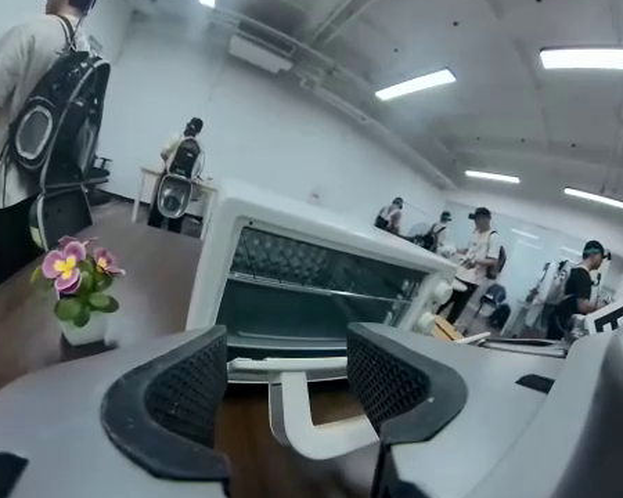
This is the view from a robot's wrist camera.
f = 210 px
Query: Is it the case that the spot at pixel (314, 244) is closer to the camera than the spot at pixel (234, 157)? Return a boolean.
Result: True
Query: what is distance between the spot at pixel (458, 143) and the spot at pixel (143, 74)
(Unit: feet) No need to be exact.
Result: Approximately 21 feet
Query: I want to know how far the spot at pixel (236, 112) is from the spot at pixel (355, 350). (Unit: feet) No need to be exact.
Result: Approximately 12 feet
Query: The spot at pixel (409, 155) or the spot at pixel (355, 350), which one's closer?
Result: The spot at pixel (355, 350)
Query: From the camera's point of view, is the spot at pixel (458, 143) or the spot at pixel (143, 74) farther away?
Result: The spot at pixel (458, 143)
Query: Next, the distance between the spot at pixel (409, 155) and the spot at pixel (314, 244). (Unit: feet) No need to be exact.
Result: Approximately 17 feet
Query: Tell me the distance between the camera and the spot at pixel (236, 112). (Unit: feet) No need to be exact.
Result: Approximately 9 feet
